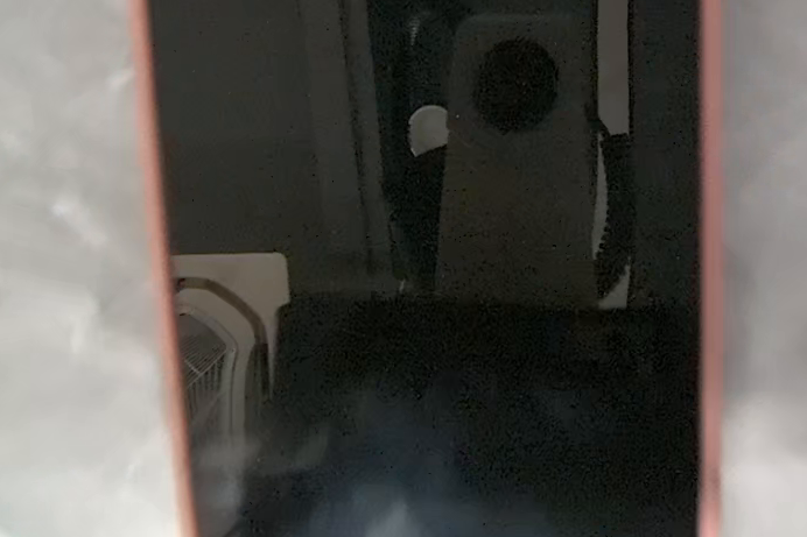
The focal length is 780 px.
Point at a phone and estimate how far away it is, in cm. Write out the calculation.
Location: (430, 320)
Opposite edges: (164, 382), (720, 378)
Apparent size = √((720 − 164)² + (382 − 378)²) = 556 px
Physical size ≈ 7.9 cm
Distance = focal length × physical size / apparent size = 780 × 7.9 / 556 = 11.1 cm
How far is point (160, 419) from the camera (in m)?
0.118
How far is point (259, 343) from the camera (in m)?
0.111
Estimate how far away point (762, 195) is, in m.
0.112
